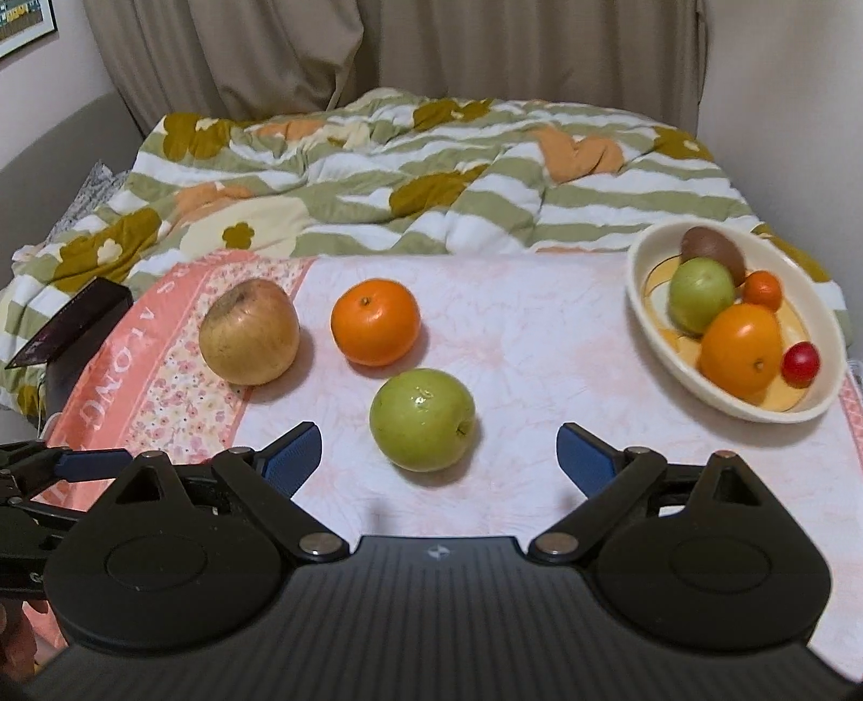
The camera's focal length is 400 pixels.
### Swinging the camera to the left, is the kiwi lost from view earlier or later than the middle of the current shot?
earlier

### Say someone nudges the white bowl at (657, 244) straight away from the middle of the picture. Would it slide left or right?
right

